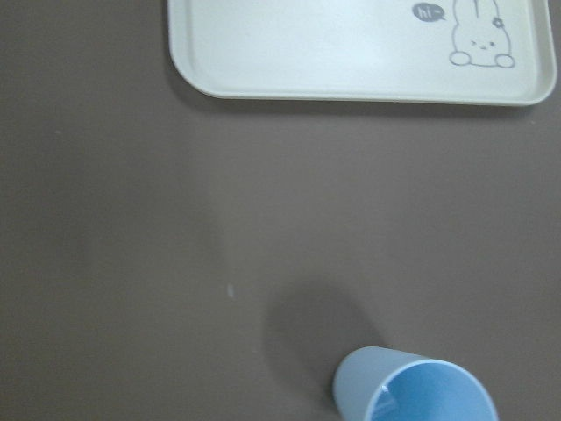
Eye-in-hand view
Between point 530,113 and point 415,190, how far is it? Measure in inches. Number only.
4.9
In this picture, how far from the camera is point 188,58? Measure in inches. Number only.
12.2
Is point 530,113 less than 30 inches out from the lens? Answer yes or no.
yes
